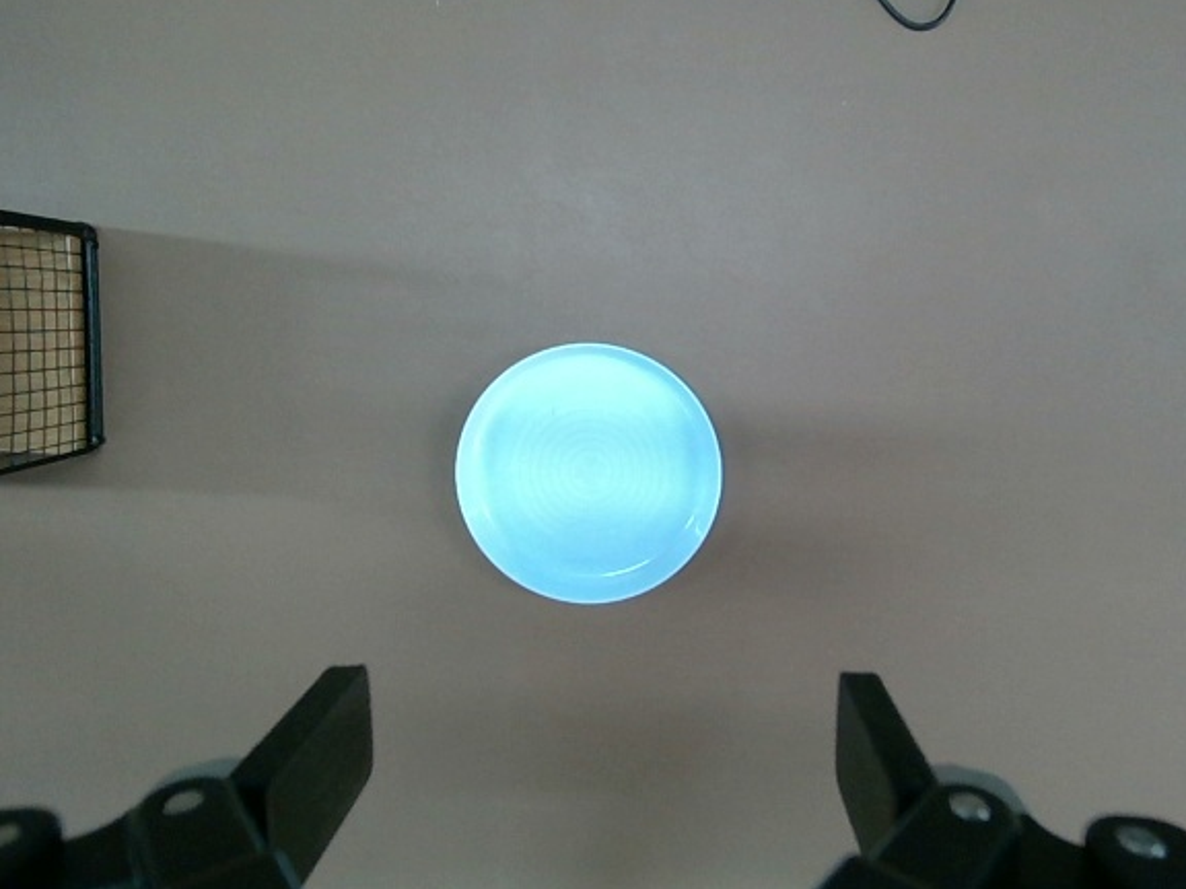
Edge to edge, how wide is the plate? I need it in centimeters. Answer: 18.6
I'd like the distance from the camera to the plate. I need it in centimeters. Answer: 57.2
